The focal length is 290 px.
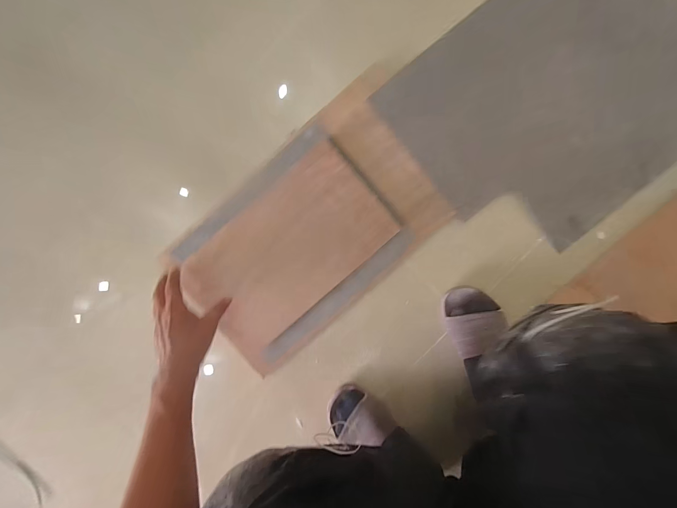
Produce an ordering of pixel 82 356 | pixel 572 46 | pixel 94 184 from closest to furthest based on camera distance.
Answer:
pixel 572 46
pixel 82 356
pixel 94 184

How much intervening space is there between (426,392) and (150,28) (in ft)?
3.29

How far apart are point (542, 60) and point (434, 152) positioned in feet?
0.70

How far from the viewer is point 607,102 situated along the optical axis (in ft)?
1.62

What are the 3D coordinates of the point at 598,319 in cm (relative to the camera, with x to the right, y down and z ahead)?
(17.4, 4.4, 19.4)

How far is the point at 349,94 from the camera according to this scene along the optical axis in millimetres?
501

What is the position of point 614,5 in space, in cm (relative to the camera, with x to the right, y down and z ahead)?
(45.9, -41.2, 48.1)

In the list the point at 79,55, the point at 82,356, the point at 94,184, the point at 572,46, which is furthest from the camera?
the point at 94,184

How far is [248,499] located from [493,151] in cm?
56.6

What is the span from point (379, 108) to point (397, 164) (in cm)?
10.1

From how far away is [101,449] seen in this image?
927mm

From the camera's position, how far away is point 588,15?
471mm

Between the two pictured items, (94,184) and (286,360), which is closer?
(286,360)

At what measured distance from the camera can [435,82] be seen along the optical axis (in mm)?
497

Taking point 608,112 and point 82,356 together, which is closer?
point 608,112

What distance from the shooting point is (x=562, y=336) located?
0.638ft

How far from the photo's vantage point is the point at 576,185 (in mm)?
517

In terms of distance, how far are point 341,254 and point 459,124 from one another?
30.4cm

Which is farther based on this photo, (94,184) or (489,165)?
(94,184)

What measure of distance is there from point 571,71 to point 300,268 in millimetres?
558

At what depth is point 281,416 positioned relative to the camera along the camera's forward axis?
54.5cm

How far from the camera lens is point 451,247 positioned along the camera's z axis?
20.81 inches

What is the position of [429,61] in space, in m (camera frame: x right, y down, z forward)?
(0.155, -0.328, 0.492)
